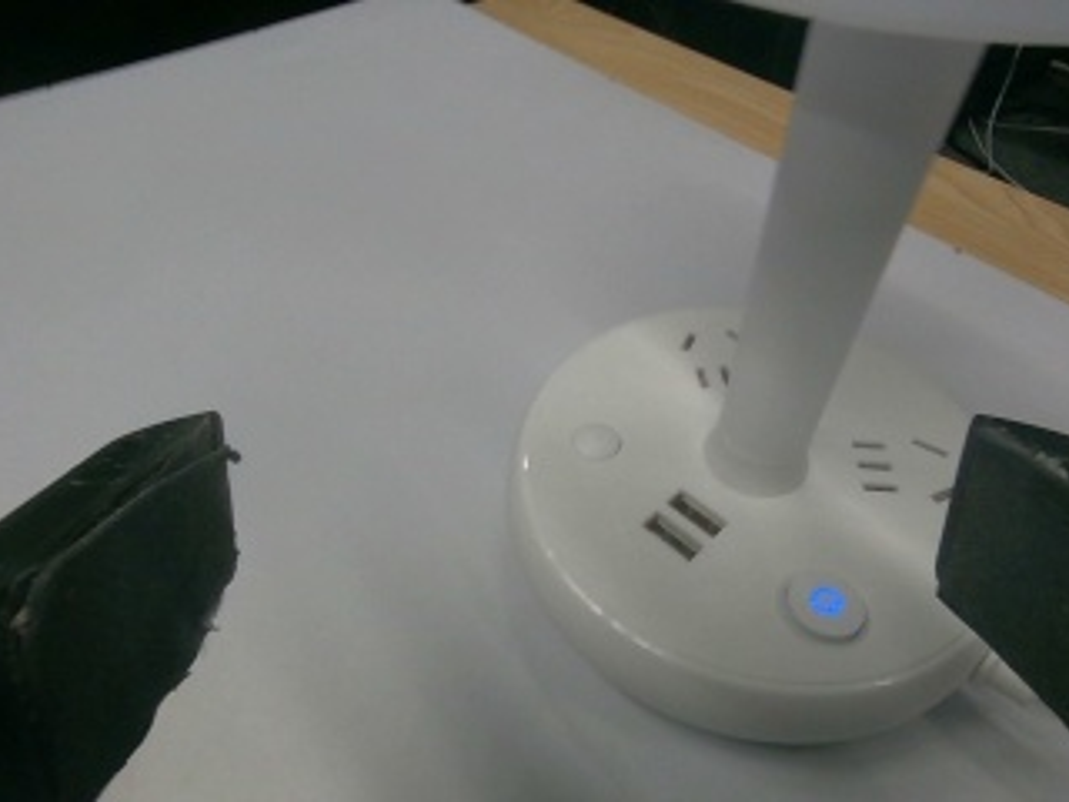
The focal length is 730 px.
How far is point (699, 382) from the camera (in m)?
0.19
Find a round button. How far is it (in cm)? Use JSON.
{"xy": [826, 613], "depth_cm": 14.6}
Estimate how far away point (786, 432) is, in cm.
15.4
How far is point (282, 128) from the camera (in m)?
0.36
